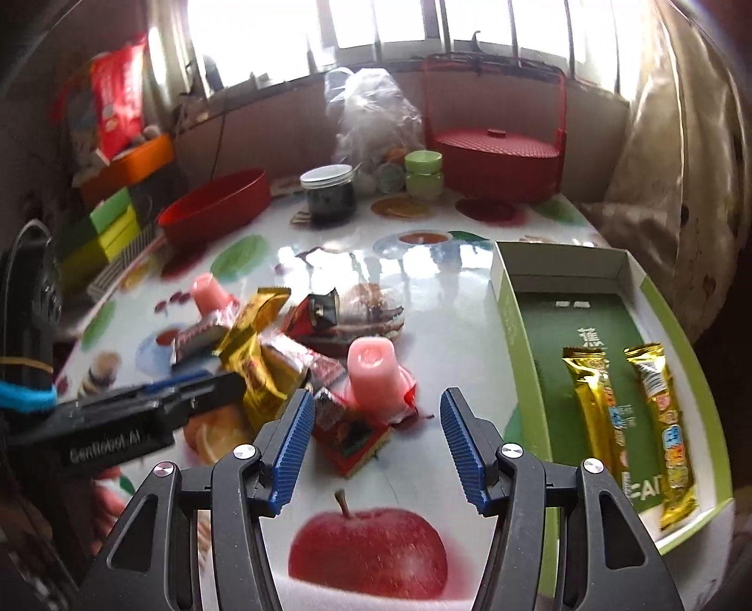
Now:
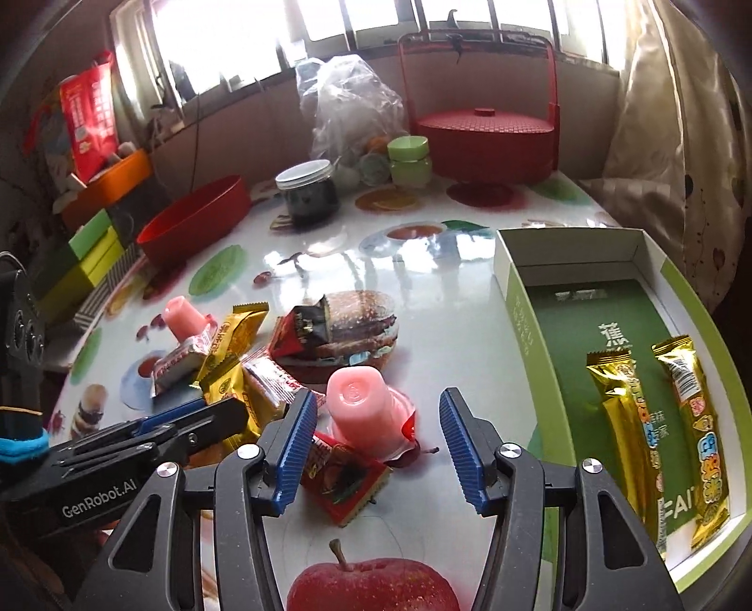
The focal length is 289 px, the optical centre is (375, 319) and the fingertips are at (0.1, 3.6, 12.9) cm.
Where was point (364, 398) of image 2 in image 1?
[378, 362]
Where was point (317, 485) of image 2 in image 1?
[330, 437]
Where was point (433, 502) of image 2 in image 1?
[426, 461]
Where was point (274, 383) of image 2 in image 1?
[296, 354]
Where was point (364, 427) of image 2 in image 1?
[375, 390]
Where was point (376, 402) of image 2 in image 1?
[386, 369]
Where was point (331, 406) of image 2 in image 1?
[350, 366]
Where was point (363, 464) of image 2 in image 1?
[369, 424]
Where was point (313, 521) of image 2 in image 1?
[322, 472]
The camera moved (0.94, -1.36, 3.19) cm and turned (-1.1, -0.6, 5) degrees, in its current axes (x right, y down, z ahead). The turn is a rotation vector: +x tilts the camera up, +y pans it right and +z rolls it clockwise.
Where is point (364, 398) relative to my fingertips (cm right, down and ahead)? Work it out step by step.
Match in image 1: (378, 362)
Lens distortion: small
Without the rotation = (378, 362) rotated by (1.1, 0.6, -5) degrees = (384, 356)
Disparity in y = 356 − 398 = -42 px
Pixels from centre = 356 − 319 = 37 px
Depth = (focal length × move down − pixels from centre × move ahead) ÷ disparity = (289 × (-1.36) − 37 × 3.19) ÷ (-42) = (-393.04 − 118.03) ÷ (-42) = -511.07 ÷ (-42) = 12.2 cm
Right of the camera = (x − centre x) × depth ÷ focal length = (364 − 375) × 12.2 ÷ 289 = -0.5 cm
Down from the camera = (y − centre y) × depth ÷ focal length = (398 − 319) × 12.2 ÷ 289 = 3.3 cm
From the fingertips = (right, down, depth) − fingertips = (-0.5, 3.3, 12.2) − (0.1, 3.6, 12.9) = (-0.6, -0.3, -0.7) cm
Would closing now pinch that exact spot? yes
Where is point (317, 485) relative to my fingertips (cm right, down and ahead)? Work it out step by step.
Match in image 1: (330, 437)
Lens distortion: too large to triangulate
Estimated depth ≈ 12.0 cm
Right of the camera ≈ -2.7 cm
Down from the camera ≈ 7.9 cm
From the fingertips = (right, down, depth) − fingertips = (-2.7, 7.9, 12.0) − (0.1, 3.6, 12.9) = (-2.8, 4.3, -0.9) cm
Would closing now pinch that exact spot? no
